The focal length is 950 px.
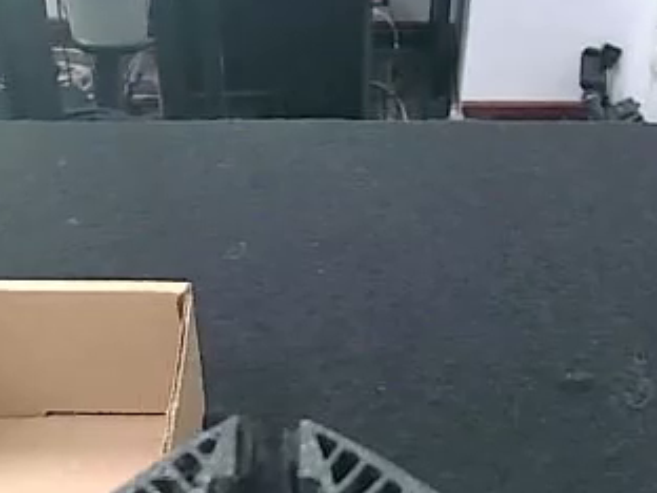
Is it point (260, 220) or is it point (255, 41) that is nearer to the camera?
point (260, 220)

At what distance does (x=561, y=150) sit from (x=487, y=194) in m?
0.05

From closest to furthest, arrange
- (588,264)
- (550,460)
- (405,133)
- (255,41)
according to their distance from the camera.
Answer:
(550,460) → (588,264) → (405,133) → (255,41)

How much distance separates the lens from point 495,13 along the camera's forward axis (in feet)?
4.69

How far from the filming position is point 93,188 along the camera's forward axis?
39.8cm

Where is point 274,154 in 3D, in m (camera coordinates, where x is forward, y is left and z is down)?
(0.416, 0.023, -0.040)

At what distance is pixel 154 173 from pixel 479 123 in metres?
0.15

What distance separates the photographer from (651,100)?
121.6 centimetres

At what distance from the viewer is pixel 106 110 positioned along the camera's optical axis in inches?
33.03

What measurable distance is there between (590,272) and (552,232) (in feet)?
0.09

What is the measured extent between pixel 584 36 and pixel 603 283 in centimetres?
112.3

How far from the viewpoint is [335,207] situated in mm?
382

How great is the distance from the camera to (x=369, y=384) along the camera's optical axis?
0.998 feet

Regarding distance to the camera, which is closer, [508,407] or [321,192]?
[508,407]

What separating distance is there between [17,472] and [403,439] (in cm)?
11.4

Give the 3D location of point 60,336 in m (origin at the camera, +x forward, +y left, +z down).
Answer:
(0.277, 0.078, 0.026)

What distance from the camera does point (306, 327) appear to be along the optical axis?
0.33m

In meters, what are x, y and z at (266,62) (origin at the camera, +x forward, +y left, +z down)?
(1.359, 0.088, -0.260)

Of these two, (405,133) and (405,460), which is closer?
(405,460)

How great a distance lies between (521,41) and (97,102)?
2.606ft

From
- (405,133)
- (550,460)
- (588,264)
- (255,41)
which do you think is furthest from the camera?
(255,41)

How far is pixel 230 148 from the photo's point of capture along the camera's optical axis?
1.383 feet

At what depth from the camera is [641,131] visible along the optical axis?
16.61 inches
